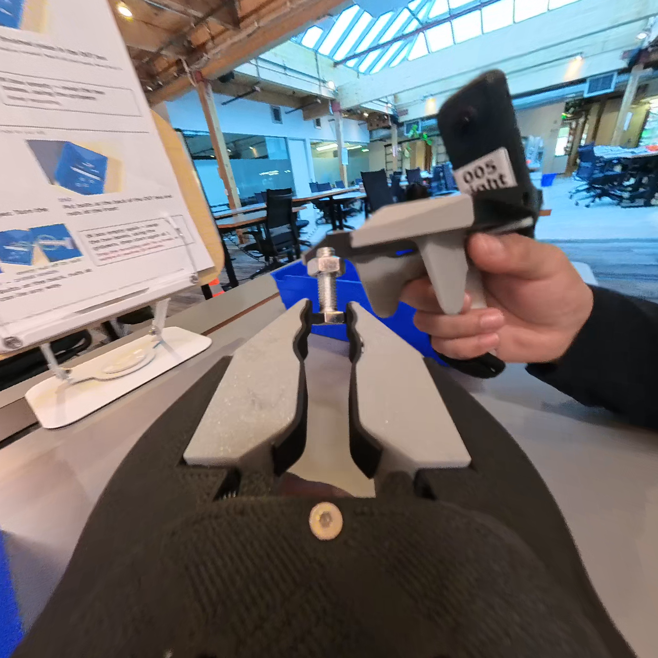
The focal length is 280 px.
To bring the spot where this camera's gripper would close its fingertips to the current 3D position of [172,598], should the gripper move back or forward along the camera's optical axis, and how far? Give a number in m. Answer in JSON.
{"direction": "back", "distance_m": 0.112}

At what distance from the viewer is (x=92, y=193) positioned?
1.035ft

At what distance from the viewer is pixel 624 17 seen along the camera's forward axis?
4145 millimetres

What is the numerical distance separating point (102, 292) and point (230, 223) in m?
2.70

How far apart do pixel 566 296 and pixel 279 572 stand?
0.22 meters

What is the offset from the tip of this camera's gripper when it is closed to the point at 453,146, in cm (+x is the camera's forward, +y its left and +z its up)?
(5.4, -9.4, 12.2)

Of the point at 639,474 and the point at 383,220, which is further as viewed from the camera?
the point at 639,474

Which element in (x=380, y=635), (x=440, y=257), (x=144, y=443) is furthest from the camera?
(x=440, y=257)

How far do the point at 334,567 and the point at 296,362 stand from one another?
5.6 centimetres

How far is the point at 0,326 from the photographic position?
261 mm

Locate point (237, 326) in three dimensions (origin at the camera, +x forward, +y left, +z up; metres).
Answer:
(0.525, 0.174, 0.006)

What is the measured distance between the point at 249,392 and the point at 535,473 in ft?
0.24

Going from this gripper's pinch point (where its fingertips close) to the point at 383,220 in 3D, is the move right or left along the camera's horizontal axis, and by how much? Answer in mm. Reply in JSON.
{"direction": "right", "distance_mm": 24}

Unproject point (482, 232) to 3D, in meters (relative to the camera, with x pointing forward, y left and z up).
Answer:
(0.159, -0.089, 0.056)

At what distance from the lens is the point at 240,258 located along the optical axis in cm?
486.8

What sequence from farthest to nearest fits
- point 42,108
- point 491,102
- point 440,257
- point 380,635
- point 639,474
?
1. point 42,108
2. point 639,474
3. point 491,102
4. point 440,257
5. point 380,635

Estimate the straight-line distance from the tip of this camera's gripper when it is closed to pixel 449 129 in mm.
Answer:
166

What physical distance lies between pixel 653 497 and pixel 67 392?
621 mm

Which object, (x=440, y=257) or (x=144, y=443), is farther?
(x=440, y=257)

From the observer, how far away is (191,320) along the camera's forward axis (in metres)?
0.58

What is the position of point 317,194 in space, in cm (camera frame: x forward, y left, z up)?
(387.9, 16.1, 189.5)

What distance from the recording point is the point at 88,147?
1.024ft

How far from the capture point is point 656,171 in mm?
4033

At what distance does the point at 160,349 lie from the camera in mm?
471

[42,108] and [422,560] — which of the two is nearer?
[422,560]

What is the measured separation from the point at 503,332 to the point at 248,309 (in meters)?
0.50

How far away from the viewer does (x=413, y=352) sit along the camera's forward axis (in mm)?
97
